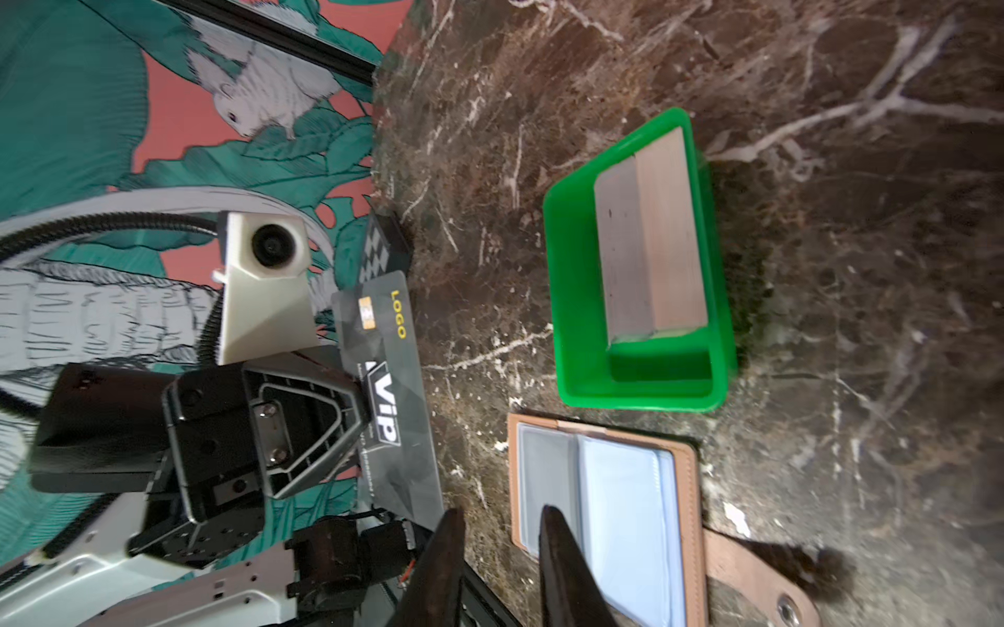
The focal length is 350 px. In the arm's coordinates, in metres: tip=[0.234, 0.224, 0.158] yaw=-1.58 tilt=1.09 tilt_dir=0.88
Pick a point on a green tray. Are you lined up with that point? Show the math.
Green tray: at (667, 373)
Going straight down, the gripper lands at: (733, 454)
Error right in the image: about -0.030 m
Error up in the image: about 0.038 m
Image right, in the arm's axes = (cos(yaw), sin(yaw)) = (cos(-1.58), sin(-1.58)) = (-0.009, -1.000)
Image up, in the arm's axes = (-sin(yaw), cos(yaw)) = (1.000, -0.009)
Move = error right * image right + error up * image up = -0.030 * (-0.009, -1.000) + 0.038 * (1.000, -0.009) = (0.038, 0.030) m
New position = tip + move = (0.234, 0.224) + (0.038, 0.030) = (0.272, 0.254) m
Length of the move = sqrt(0.038^2 + 0.030^2) = 0.048 m
Lined up (within 0.02 m)? 0.048 >= 0.02, so no
